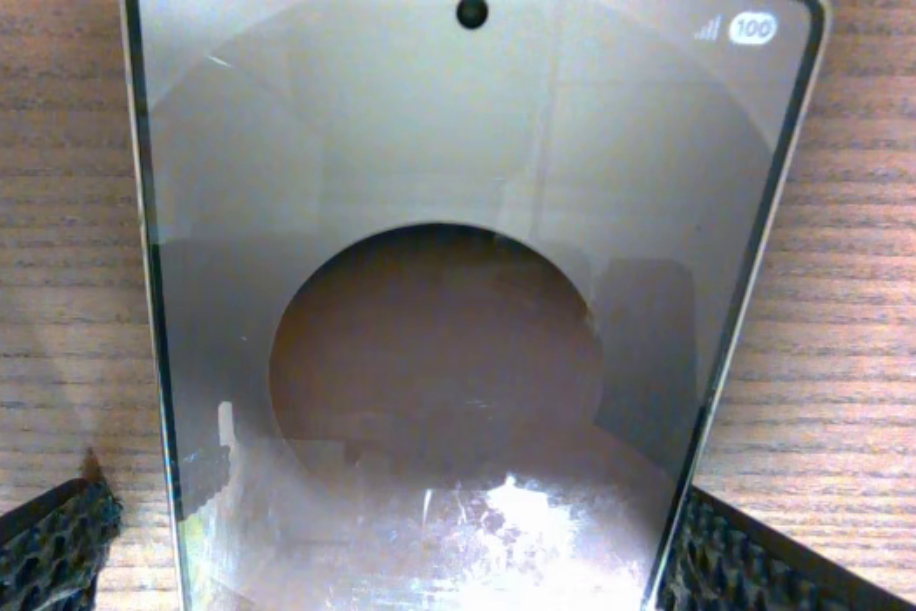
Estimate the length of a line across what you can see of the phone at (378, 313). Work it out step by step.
True size ≈ 8.8 cm
Edge pixels: (152, 313), (742, 313)
Size in pixels = 742 − 152 = 590 px
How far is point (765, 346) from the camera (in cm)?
8.6
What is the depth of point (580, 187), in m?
0.077
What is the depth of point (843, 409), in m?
0.090
